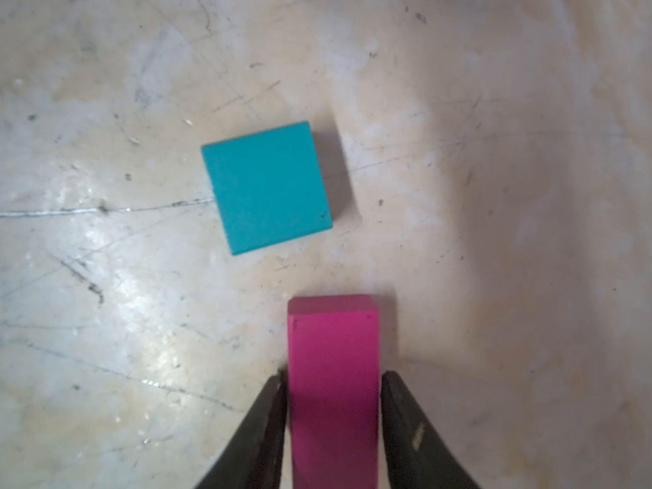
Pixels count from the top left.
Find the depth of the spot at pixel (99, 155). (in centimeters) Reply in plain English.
The spot at pixel (99, 155) is at a depth of 8.5 centimeters.
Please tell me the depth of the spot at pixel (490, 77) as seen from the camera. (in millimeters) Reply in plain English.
From the lens, the spot at pixel (490, 77) is about 96 millimeters away.
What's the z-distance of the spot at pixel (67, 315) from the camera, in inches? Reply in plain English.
Along the camera's viewing axis, the spot at pixel (67, 315) is 3.5 inches out.
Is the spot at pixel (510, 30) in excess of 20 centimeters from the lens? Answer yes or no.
no
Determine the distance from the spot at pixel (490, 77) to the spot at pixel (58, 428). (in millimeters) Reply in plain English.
The estimated distance from the spot at pixel (58, 428) to the spot at pixel (490, 77) is 185 millimeters.
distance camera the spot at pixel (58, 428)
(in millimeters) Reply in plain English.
The spot at pixel (58, 428) has a depth from the camera of 93 millimeters.
